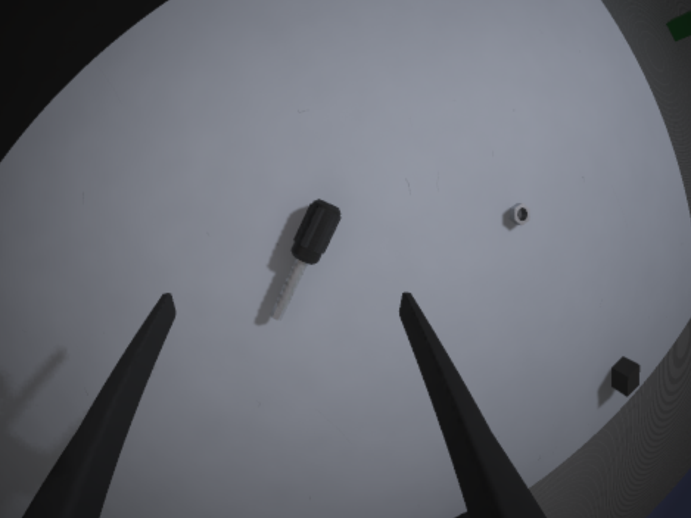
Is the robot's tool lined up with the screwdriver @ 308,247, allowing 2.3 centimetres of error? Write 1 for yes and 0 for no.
0
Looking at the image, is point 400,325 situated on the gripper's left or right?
right
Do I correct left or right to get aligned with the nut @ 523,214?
right
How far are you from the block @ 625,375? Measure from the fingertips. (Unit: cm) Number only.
40.5
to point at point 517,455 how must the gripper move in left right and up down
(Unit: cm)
right: 24.1, down: 27.1
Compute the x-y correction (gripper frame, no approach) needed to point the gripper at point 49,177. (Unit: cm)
left: 23.1, up: 1.0
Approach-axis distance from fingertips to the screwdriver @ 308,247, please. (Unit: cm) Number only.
11.1
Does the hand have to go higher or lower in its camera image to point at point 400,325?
down
